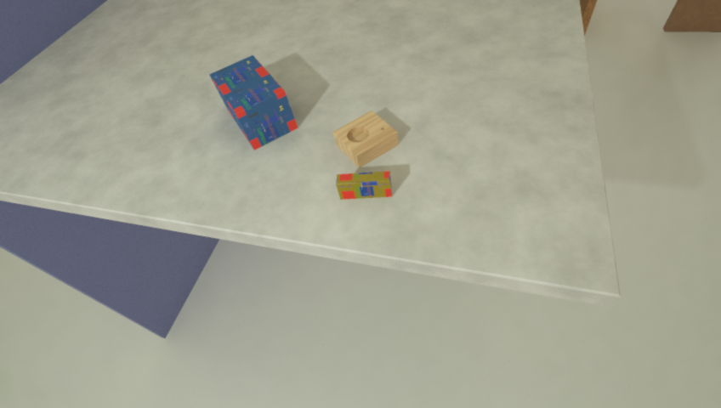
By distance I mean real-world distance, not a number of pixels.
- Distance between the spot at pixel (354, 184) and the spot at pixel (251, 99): 20 centimeters
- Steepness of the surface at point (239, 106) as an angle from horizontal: 1°
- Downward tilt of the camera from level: 52°
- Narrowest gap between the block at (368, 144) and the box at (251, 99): 8 centimeters
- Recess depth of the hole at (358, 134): 1 centimeter
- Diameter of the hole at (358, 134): 3 centimeters
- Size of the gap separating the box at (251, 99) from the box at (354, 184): 15 centimeters
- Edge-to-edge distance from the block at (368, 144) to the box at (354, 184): 4 centimeters
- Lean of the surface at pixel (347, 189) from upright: 0°
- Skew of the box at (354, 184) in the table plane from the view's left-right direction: 2°
